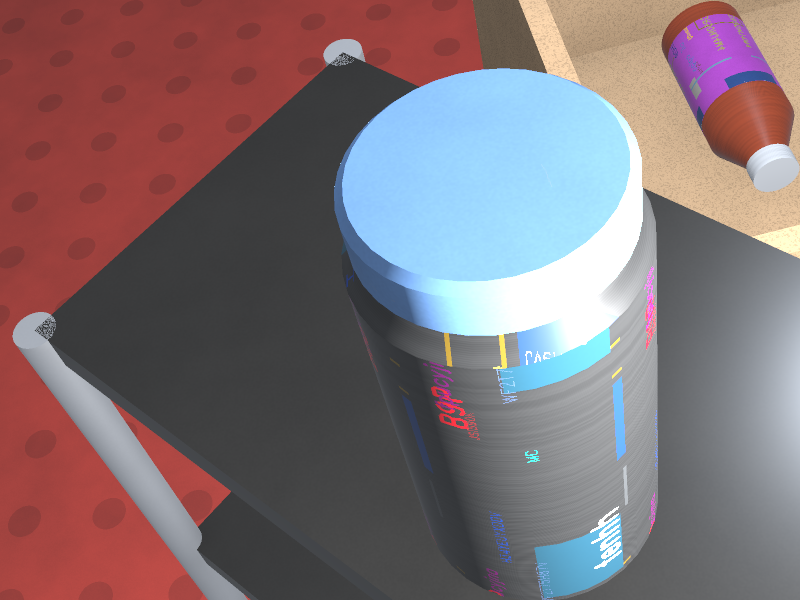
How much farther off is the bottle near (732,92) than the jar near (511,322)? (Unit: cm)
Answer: 55.9
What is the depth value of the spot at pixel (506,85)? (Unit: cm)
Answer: 22.5
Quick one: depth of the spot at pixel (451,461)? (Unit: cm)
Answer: 24.4
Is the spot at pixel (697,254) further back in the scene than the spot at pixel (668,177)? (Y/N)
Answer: N
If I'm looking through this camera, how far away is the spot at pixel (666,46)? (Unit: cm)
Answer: 83.0
